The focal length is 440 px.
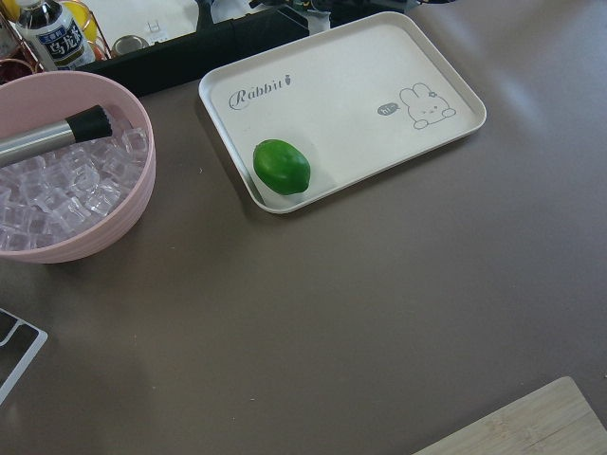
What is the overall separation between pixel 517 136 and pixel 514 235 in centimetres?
13.8

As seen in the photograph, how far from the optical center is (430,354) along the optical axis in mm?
421

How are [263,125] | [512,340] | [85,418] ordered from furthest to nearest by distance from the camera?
1. [263,125]
2. [512,340]
3. [85,418]

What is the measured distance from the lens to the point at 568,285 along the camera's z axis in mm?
452

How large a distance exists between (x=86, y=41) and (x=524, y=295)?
59.2 centimetres

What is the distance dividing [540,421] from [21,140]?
531 millimetres

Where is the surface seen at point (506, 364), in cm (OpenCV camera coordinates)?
(19.2, 12.7, 41.7)

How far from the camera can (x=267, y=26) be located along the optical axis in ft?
1.88

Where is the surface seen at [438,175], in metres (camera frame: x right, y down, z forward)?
(0.156, -0.063, 0.511)

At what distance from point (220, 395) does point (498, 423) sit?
0.810 ft

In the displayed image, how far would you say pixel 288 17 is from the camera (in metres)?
0.58

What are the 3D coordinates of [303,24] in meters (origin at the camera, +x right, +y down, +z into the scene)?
(0.000, -0.278, 0.596)

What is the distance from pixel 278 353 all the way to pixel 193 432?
3.98 inches

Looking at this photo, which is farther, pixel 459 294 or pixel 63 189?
pixel 459 294

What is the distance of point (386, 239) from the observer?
0.47 m

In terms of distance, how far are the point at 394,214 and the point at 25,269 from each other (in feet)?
1.29

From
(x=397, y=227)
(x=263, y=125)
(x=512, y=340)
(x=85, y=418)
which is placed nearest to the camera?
(x=85, y=418)

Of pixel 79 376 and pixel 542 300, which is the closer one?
pixel 79 376

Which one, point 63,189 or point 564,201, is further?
point 564,201

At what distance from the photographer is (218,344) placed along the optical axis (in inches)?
16.69

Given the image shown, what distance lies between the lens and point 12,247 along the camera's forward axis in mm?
392

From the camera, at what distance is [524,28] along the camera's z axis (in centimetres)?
62.1

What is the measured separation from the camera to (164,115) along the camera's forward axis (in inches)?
21.56
